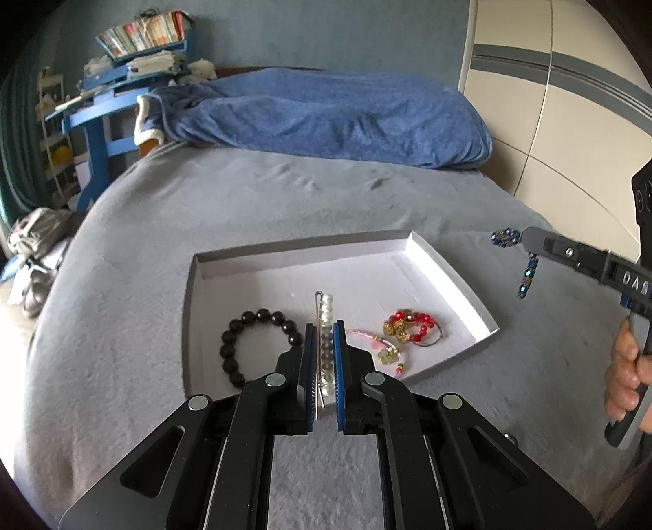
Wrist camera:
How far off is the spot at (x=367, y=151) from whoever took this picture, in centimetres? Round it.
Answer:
80 centimetres
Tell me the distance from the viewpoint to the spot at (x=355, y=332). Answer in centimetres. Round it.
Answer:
24 centimetres
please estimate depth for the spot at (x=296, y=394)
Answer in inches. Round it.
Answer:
3 inches
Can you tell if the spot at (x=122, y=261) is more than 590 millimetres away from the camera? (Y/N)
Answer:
N
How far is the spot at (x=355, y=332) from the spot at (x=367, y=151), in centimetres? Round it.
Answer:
74 centimetres
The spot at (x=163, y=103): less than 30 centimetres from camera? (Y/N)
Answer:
N
